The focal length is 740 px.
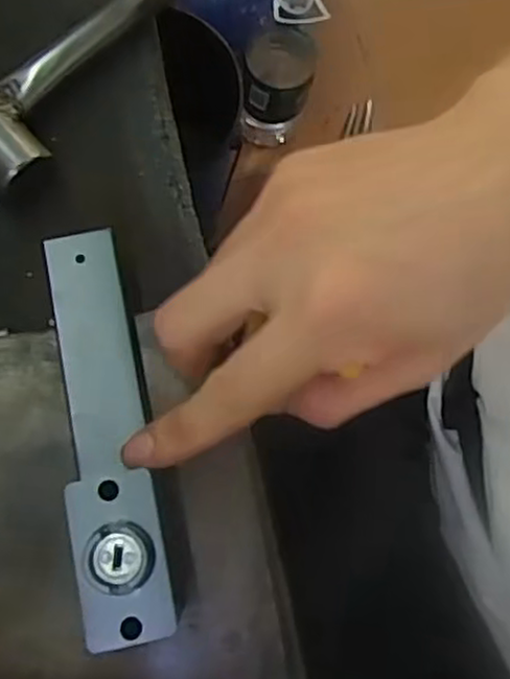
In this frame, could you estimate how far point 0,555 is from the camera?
28.0 cm

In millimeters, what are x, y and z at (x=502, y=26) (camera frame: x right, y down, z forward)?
(408, -517, 1215)

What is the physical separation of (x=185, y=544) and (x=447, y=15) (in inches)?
45.07

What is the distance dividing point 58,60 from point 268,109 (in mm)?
771

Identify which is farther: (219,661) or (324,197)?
(219,661)

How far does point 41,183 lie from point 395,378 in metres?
0.182

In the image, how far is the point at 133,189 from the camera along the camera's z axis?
332 millimetres

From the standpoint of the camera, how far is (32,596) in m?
0.277

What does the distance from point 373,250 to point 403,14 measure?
43.58 inches

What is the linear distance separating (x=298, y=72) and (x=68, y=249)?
0.836 m

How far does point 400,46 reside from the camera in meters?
1.176

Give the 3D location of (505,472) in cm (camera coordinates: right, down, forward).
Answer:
(11.8, 6.3, 36.1)

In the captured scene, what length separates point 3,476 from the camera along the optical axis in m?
0.287

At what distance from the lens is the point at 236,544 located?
28.8 centimetres

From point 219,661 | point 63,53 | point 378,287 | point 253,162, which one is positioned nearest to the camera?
point 378,287

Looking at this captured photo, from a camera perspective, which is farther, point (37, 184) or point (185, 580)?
point (37, 184)

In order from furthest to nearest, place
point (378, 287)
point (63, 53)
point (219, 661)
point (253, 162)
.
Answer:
point (253, 162), point (63, 53), point (219, 661), point (378, 287)

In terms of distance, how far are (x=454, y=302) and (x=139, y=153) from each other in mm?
171

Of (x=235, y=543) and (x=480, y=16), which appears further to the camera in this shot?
(x=480, y=16)

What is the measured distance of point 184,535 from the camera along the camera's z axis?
0.936 ft

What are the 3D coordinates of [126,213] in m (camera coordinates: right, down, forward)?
(-0.058, -0.057, 0.330)

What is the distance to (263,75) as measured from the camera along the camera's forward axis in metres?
1.041

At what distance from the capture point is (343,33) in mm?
1150
